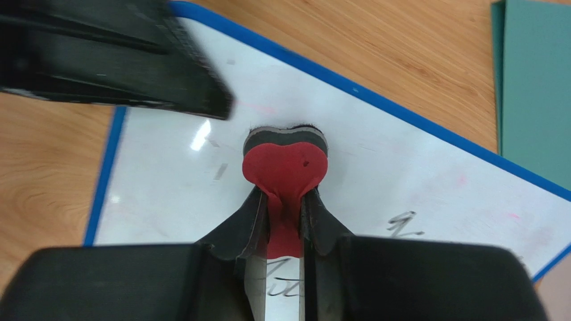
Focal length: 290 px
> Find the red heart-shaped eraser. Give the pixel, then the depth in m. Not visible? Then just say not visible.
(x=285, y=160), 0.119 meters
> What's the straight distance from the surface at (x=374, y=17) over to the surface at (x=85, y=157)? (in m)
0.311 meters
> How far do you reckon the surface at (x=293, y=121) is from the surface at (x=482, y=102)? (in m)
0.291 meters
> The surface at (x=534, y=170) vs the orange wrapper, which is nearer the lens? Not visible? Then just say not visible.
not visible
